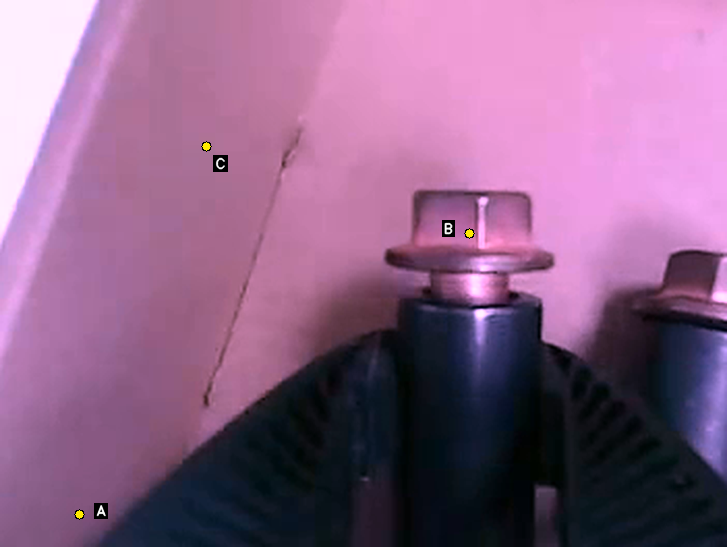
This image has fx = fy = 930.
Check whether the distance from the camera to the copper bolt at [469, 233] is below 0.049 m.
no
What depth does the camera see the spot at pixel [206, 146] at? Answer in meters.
Measured from the camera, the spot at pixel [206, 146] is 0.143 m away.
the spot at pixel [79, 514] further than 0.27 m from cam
no
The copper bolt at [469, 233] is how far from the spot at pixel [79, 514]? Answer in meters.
As the crow flies, the spot at pixel [79, 514] to the copper bolt at [469, 233] is 0.064 m.
